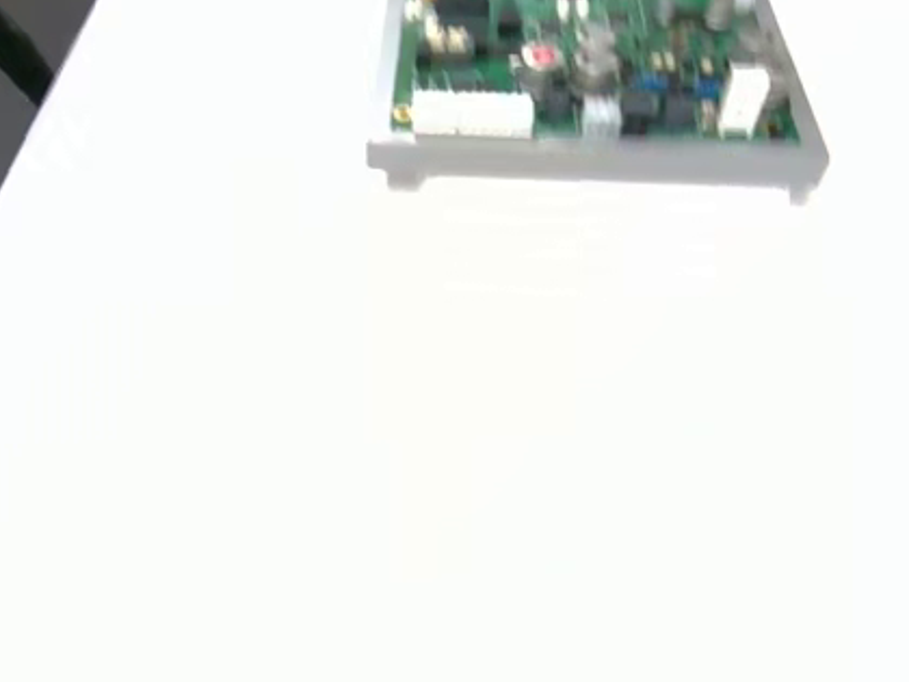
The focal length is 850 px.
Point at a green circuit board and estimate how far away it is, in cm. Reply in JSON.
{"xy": [665, 55], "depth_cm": 39.2}
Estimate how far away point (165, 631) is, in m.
0.398
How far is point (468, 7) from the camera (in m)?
0.415
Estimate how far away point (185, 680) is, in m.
0.384
